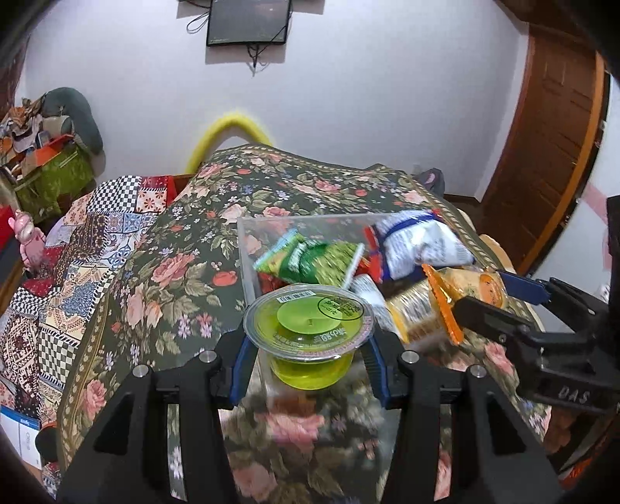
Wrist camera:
In camera coordinates, pixel x=109, y=277 has a depth of 41.4 cm.
The camera sees pixel x=320, y=435 at a depth of 15.5 cm.
The camera sees pixel x=291, y=106 at a depth of 114.1 cm.
